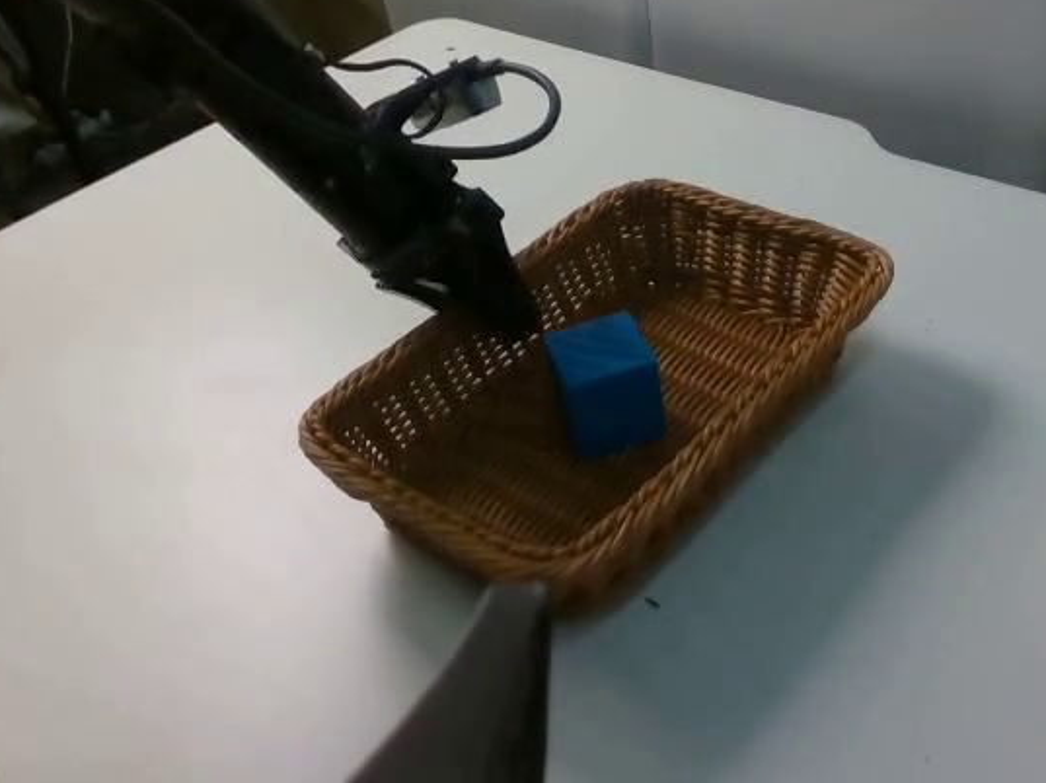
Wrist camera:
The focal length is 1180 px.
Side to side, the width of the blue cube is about 5 cm.
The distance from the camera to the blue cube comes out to 61 cm.
